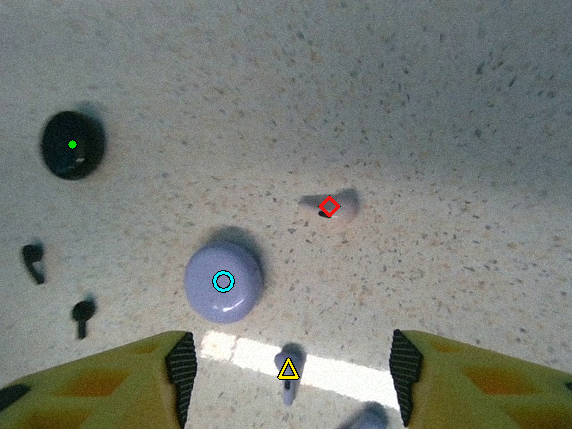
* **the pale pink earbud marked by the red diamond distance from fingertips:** 11.4 cm
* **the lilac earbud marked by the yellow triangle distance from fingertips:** 12.1 cm
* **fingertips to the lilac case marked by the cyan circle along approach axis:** 9.7 cm
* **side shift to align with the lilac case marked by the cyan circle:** Left 3.9 cm
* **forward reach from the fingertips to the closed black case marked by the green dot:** 16.7 cm
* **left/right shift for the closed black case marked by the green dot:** Left 14.9 cm
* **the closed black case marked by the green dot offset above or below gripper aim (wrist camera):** Up 1.2 cm
